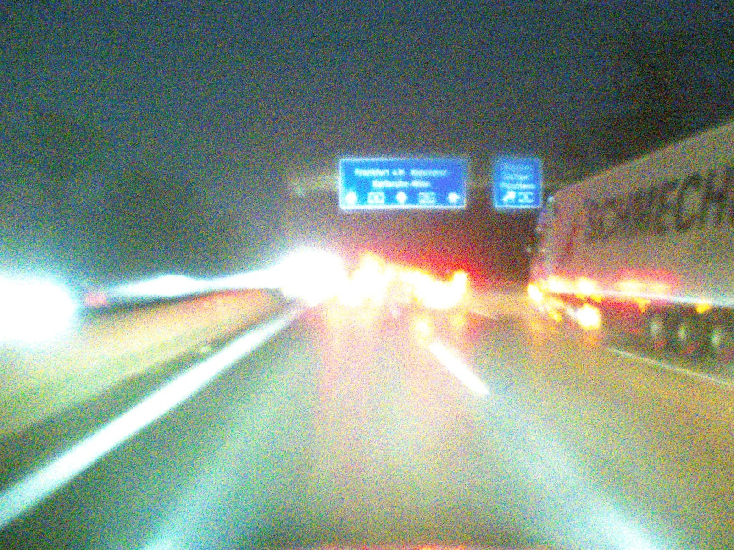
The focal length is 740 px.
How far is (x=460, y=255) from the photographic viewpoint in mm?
54093

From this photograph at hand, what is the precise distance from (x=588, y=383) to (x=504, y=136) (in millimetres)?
45333

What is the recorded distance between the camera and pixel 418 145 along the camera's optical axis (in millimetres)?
53673

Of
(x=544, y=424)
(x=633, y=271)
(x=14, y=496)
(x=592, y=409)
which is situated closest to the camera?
(x=14, y=496)

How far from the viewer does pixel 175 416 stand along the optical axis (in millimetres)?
7761

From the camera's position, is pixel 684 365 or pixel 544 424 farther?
pixel 684 365

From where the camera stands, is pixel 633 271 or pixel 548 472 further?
pixel 633 271

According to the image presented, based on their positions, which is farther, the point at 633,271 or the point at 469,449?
the point at 633,271

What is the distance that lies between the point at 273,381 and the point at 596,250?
11.7 m

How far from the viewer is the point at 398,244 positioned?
54.3 meters

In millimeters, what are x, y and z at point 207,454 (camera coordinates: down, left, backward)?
(1437, 1343, -6245)

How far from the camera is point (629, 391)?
31.7ft

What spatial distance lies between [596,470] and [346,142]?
1926 inches

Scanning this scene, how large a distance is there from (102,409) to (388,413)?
3.14 meters

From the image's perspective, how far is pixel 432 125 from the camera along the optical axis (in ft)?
175

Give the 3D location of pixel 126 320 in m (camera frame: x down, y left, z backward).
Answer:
(0.64, 3.58, -11.06)

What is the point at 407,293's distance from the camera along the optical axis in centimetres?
5433

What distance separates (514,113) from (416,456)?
164 feet

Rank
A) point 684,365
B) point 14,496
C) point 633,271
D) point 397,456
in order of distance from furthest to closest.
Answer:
point 633,271 → point 684,365 → point 397,456 → point 14,496

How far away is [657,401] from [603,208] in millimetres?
10668

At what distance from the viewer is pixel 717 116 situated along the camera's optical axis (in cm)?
1289

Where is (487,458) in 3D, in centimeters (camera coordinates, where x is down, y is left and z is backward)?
(146, -101, -618)

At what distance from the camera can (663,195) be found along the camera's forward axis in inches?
599
